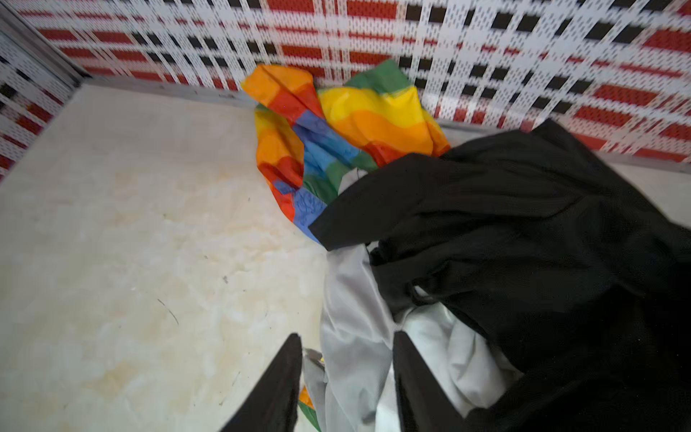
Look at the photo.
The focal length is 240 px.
Input: Hit the black garment at [509, 224] from its left side, as seen in the image: would it move toward the picture's middle?
Output: no
Input: If a spotlight crossed the photo starting at the right edge, would it light the black garment at [509, 224] before or after lighting the centre?
Output: before
